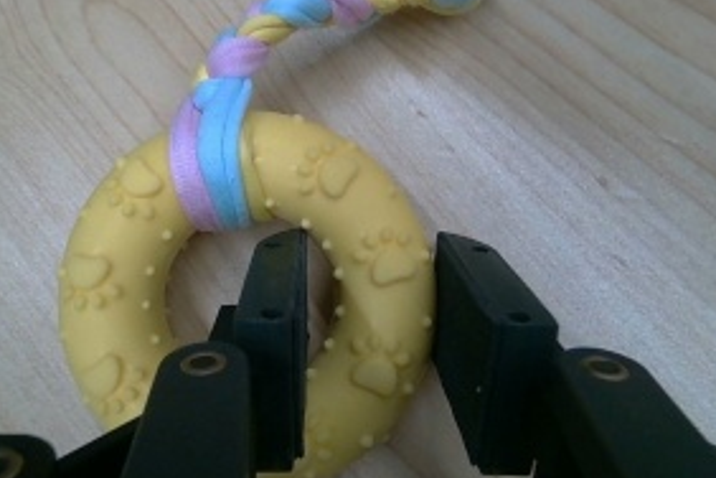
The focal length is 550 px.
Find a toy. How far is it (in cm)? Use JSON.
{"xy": [242, 166], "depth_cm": 8.9}
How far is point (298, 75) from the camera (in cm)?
12.2
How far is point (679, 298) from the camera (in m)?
0.110
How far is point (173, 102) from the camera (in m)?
0.123
